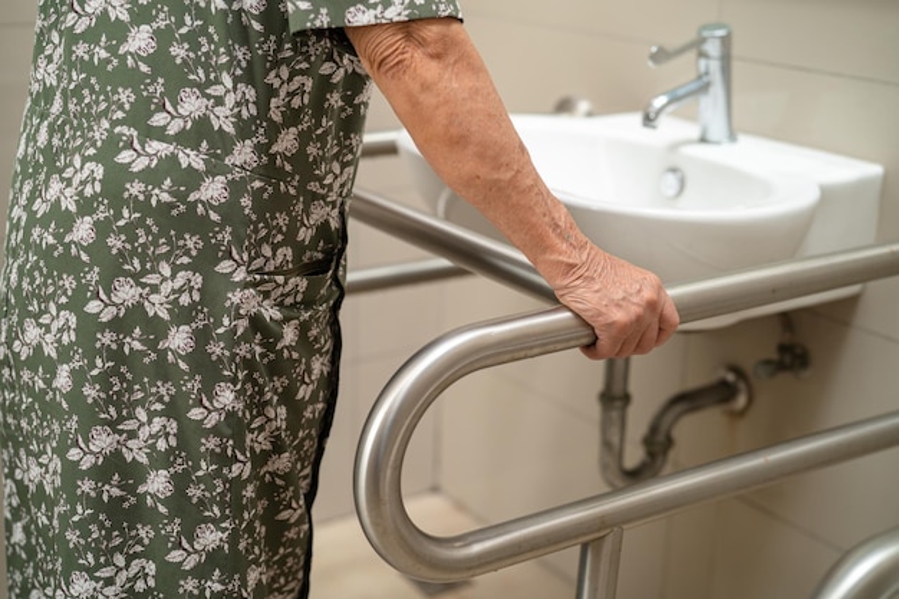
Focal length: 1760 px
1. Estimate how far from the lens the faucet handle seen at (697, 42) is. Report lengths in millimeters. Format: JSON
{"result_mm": 1978}
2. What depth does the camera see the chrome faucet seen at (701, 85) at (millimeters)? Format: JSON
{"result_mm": 1990}
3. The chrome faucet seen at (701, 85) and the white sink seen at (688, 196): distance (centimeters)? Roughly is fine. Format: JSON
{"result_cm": 13}
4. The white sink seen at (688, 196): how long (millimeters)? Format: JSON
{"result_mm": 519}
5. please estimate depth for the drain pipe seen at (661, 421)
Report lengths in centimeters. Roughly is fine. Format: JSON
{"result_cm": 214}
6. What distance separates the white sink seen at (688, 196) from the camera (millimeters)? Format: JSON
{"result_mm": 1996}
